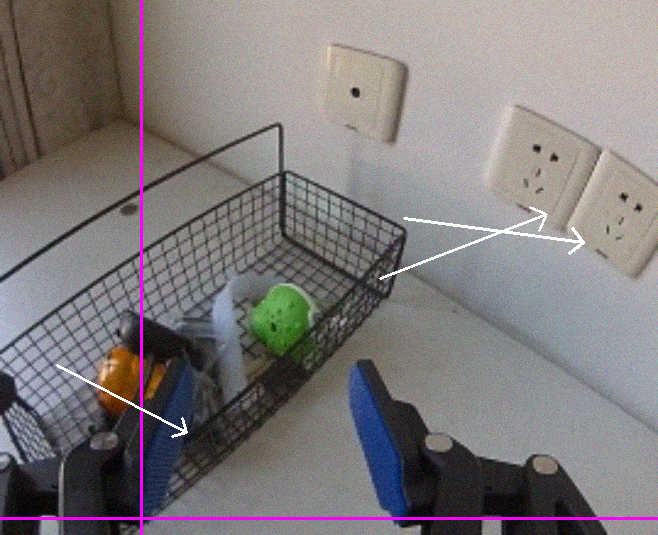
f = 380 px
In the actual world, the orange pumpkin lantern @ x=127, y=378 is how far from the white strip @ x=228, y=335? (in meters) 0.09
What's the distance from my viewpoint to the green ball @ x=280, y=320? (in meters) 0.30
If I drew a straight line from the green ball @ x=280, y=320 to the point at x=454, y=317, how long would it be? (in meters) 0.20
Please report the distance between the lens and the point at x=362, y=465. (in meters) 0.27
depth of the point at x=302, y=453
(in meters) 0.28
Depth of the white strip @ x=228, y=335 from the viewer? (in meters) 0.30
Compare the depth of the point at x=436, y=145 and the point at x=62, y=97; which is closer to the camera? point at x=436, y=145
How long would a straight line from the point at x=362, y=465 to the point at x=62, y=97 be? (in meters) 0.71
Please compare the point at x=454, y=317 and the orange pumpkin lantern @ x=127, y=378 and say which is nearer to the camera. orange pumpkin lantern @ x=127, y=378
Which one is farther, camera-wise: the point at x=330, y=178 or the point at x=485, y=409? point at x=330, y=178
